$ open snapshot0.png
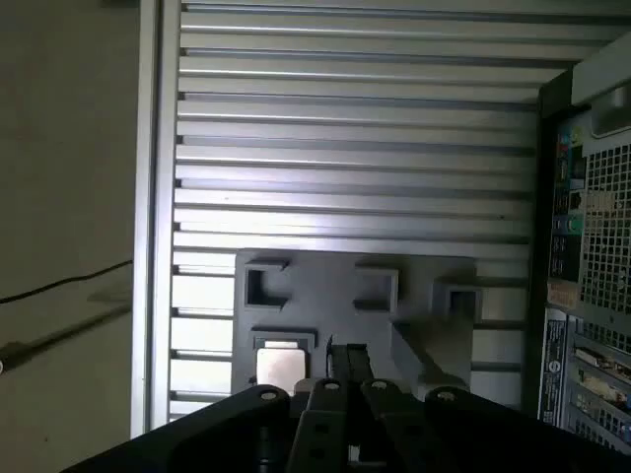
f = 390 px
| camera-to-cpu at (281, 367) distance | 13.3 in. |
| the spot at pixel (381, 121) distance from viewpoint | 13.8 in. |
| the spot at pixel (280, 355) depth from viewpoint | 13.3 in. |
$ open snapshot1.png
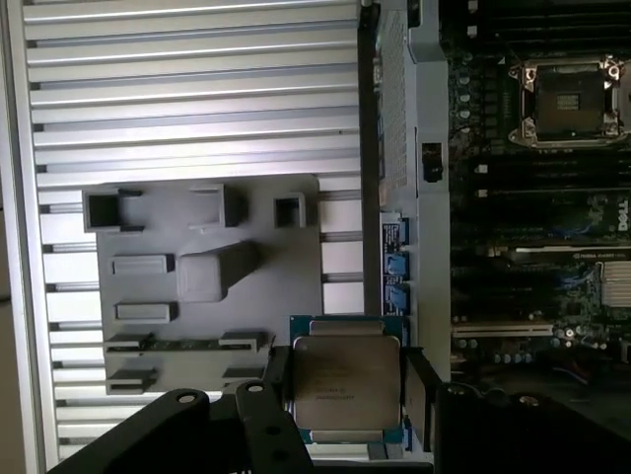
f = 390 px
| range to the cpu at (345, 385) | 6.1 in. |
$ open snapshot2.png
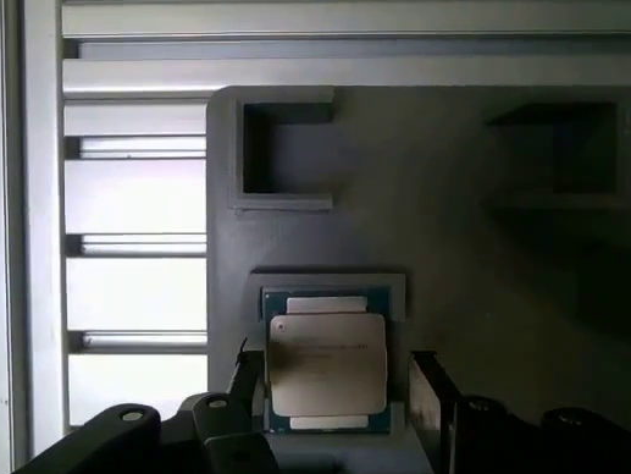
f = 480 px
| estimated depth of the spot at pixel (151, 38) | 7.4 in. |
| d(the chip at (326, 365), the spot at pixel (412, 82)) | 4.5 in. |
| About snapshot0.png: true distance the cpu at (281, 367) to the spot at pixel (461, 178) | 9.2 in. |
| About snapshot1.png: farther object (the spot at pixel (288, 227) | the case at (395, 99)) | The spot at pixel (288, 227). |
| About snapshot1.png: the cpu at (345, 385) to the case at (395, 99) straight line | 7.4 in. |
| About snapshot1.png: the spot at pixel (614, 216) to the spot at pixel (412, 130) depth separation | 5.5 in. |
